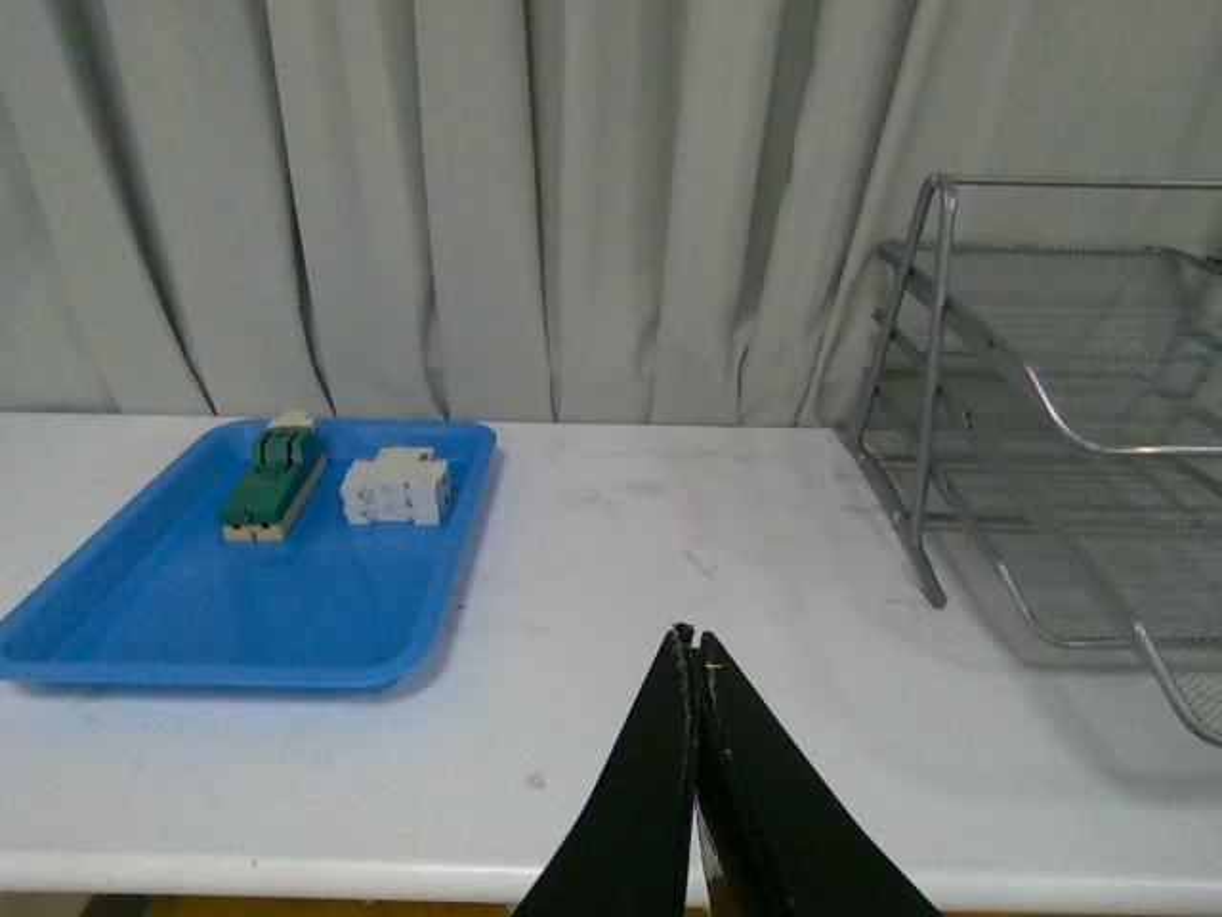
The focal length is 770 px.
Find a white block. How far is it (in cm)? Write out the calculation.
Pixel: (394, 488)
Edges: (342, 486), (451, 486)
Span in pixels = 451 - 342 = 109 px
True span ≈ 8.1 cm
Depth = focal length × true span / span in pixels = 770 × 8.1 / 109 = 57.2 cm
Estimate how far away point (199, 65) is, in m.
0.57
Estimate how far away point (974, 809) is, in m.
0.39
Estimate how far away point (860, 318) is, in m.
0.68
